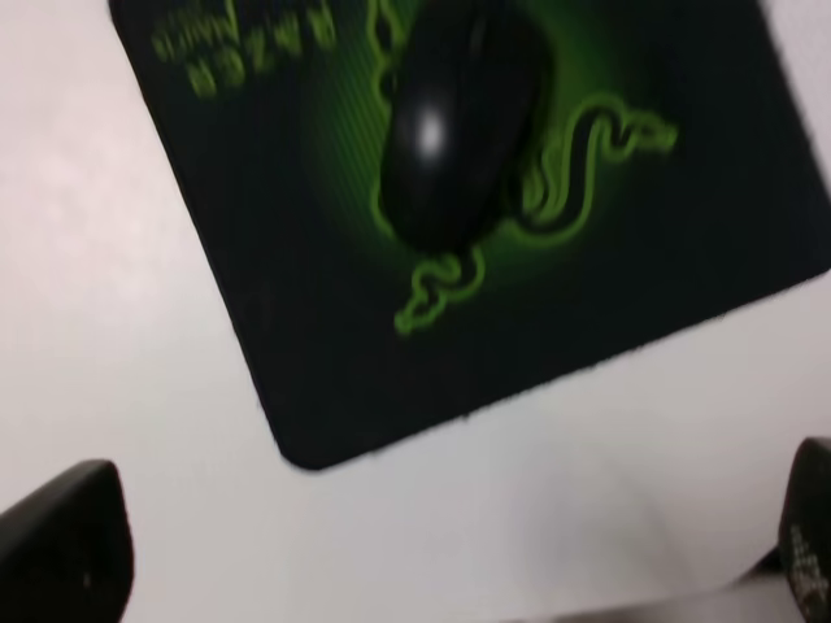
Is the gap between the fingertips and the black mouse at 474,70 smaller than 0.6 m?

Yes

